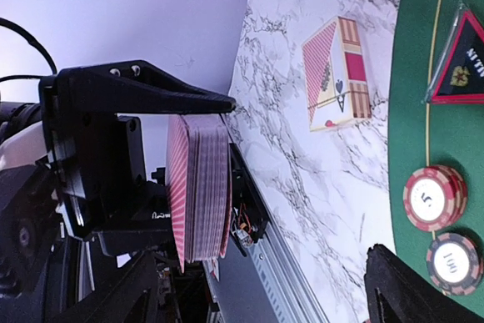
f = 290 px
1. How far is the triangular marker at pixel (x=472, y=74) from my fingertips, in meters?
0.148 meters.
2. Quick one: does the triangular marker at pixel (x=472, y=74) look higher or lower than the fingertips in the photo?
Higher.
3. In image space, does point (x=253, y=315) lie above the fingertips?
No.
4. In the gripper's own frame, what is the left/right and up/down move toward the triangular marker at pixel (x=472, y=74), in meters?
Right: 0.120 meters, up: 0.054 meters.
